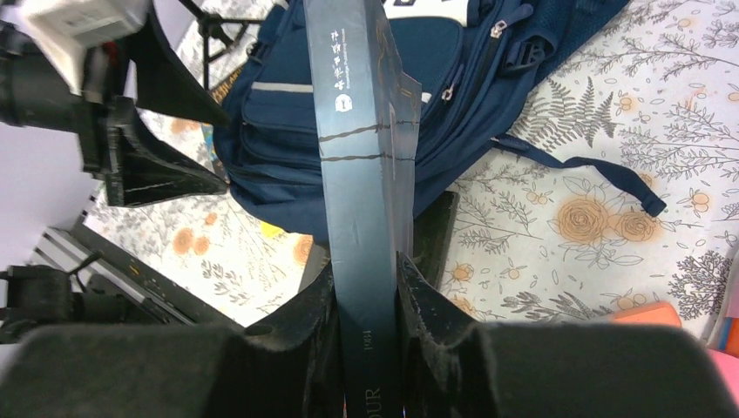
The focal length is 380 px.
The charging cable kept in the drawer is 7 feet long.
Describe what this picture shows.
A black gripper holds a slim blue-grey box upright over a patterned surface, with a navy fabric bag behind it and other items around the edges.

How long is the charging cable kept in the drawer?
7 feet

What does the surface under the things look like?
It is a pale surface printed with ferns, leafy sprigs and orange-brown round shapes.

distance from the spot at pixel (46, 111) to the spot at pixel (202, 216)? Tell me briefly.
Estimated: 0.313 metres.

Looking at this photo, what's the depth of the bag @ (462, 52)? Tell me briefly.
Close to 0.353 metres.

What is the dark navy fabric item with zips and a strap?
It is a navy bag.

